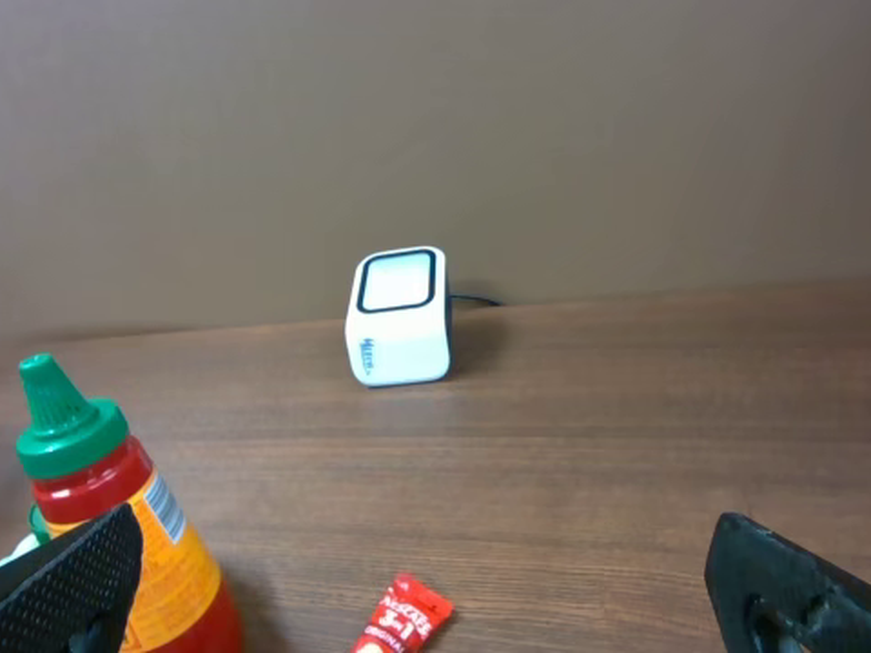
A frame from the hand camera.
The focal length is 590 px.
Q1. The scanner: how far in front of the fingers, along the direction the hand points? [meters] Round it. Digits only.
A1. 0.39

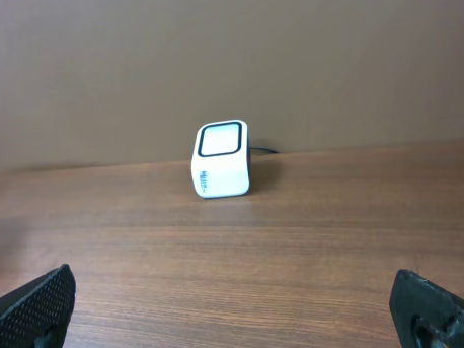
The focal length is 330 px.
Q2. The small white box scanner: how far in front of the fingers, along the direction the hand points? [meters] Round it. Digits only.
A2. 0.39

